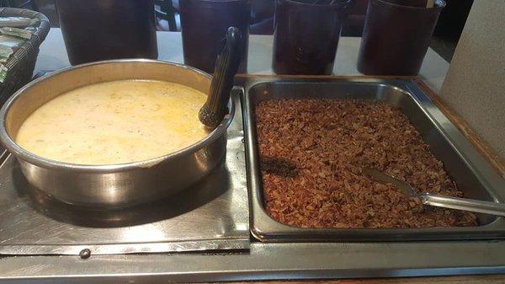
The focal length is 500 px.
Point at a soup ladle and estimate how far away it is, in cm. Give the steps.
Position in the image: (222, 80)
Opposite edges: (209, 127), (237, 28)
Apparent span = sqrt((237 - 209)^2 + (127 - 28)^2) = 103 px
Real span: about 12.8 cm
Depth = focal length * real span / apparent span = 500 * 12.8 / 103 = 62.1 cm
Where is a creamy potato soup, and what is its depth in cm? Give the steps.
Position in the image: (114, 122)
Opposite edges: (17, 136), (197, 112)
Apparent span = sqrt((197 - 17)^2 + (136 - 112)^2) = 182 px
Real span: about 25.8 cm
Depth = focal length * real span / apparent span = 500 * 25.8 / 182 = 70.9 cm
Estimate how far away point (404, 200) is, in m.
0.657
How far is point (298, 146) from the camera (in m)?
0.759
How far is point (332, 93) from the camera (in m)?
0.916
